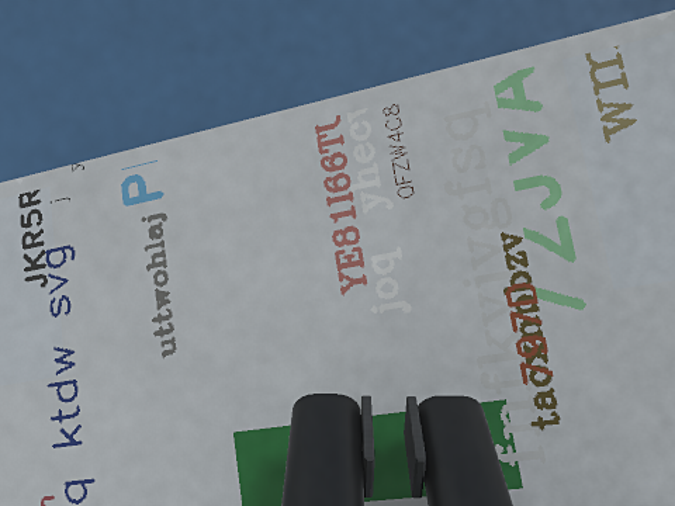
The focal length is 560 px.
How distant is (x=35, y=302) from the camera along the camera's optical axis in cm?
15.2

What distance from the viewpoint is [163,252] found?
14.4 cm

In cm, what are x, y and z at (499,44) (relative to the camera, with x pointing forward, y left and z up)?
(14.2, -4.1, 5.3)

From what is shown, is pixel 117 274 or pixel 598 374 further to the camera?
pixel 117 274

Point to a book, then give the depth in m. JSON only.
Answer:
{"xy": [415, 273], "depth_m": 0.128}

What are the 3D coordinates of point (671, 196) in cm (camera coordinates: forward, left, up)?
(11.7, -6.9, 1.2)

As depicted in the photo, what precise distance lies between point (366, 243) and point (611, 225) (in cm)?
5.3

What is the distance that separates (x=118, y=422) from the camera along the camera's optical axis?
0.468ft

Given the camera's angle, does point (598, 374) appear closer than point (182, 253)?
Yes

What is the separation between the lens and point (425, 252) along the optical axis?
12.8 centimetres

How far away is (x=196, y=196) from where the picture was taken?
144mm

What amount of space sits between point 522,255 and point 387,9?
7.6cm

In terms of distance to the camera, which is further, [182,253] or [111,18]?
[111,18]

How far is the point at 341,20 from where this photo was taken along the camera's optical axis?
6.04 inches

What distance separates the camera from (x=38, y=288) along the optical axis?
152 millimetres

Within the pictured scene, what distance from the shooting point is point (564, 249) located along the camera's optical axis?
121mm

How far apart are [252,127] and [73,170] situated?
0.173 feet

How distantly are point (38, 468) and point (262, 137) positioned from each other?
104 millimetres
